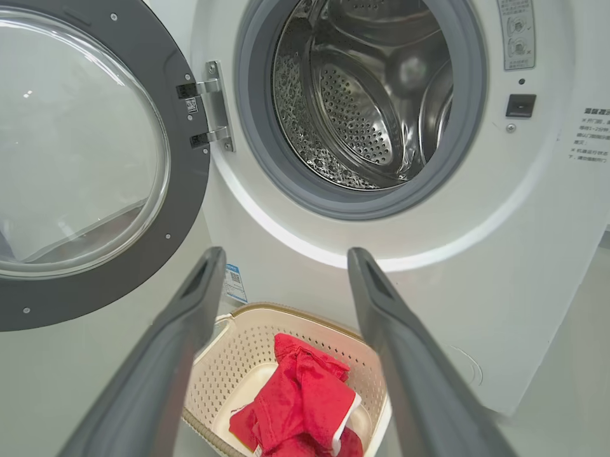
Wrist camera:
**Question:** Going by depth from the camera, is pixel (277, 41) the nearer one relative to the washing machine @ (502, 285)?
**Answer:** no

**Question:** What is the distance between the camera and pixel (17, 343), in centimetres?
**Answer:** 63.8 cm.

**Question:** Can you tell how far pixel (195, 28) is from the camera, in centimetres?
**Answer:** The depth is 40.8 cm.

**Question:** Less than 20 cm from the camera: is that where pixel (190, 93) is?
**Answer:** no

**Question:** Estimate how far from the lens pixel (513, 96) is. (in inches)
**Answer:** Estimated at 11.7 in.

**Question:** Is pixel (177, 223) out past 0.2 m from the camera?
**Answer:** yes

